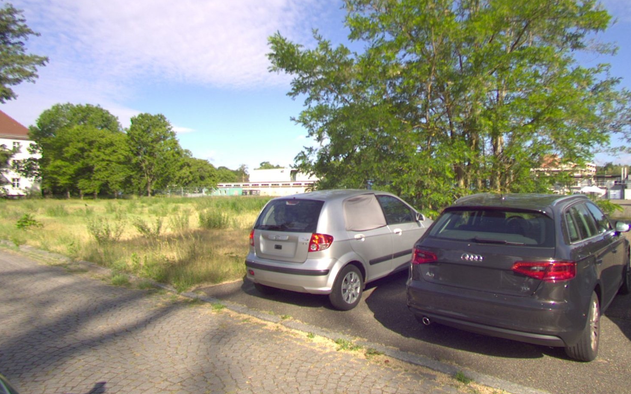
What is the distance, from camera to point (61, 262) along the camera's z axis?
1012 centimetres

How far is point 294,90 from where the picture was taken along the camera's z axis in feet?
33.1

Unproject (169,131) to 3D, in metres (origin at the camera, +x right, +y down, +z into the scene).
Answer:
(-20.00, -8.79, 60.25)

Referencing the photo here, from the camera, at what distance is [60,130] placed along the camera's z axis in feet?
220

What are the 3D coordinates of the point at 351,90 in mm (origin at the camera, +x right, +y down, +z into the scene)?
(832, -2366, 9621)

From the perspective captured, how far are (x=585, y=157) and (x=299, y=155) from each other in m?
6.77

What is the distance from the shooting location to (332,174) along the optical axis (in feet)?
34.9

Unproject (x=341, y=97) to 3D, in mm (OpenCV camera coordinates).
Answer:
(638, -2354, 10259)

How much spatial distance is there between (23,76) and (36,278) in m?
55.3

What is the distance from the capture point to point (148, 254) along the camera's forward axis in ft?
30.6

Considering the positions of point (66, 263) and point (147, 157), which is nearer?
point (66, 263)

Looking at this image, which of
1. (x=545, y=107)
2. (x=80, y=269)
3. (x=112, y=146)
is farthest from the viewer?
(x=112, y=146)

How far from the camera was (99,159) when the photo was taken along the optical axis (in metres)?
63.3

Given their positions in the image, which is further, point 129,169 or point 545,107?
point 129,169

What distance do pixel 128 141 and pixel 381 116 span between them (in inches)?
2064

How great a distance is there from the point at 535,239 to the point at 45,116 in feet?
312

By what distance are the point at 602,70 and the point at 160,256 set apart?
9732 mm

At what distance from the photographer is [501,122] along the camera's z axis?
943 cm

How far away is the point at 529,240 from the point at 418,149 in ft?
19.6

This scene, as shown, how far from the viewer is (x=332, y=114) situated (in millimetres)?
8761

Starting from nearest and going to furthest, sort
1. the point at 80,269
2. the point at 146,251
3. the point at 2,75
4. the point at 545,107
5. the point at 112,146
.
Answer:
the point at 80,269
the point at 545,107
the point at 146,251
the point at 2,75
the point at 112,146

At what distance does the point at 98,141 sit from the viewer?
2514 inches

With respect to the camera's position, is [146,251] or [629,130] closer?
[146,251]
